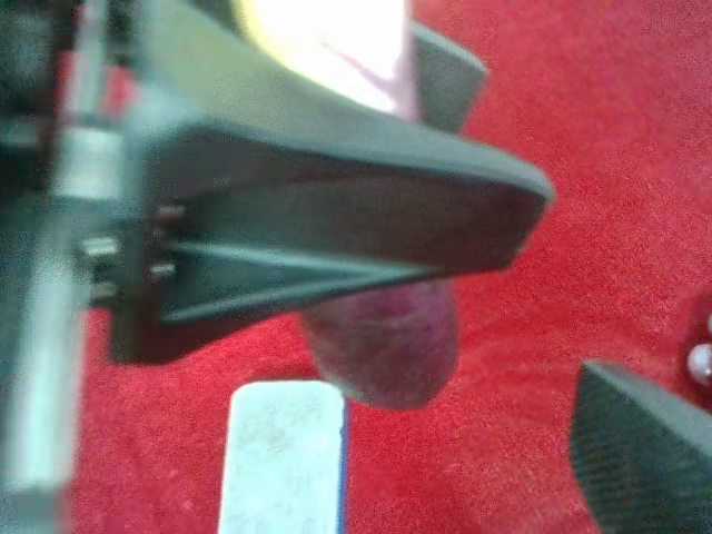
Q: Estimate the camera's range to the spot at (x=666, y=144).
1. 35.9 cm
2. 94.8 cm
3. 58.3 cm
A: 1
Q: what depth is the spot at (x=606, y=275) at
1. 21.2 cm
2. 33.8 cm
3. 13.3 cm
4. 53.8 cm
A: 2
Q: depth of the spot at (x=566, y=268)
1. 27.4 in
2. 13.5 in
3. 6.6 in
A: 2
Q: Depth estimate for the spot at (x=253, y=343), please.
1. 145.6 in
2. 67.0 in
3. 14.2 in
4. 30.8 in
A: 3
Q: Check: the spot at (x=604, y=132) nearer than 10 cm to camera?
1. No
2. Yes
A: 1
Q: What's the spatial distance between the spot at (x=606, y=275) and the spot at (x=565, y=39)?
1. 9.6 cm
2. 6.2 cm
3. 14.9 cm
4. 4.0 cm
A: 3
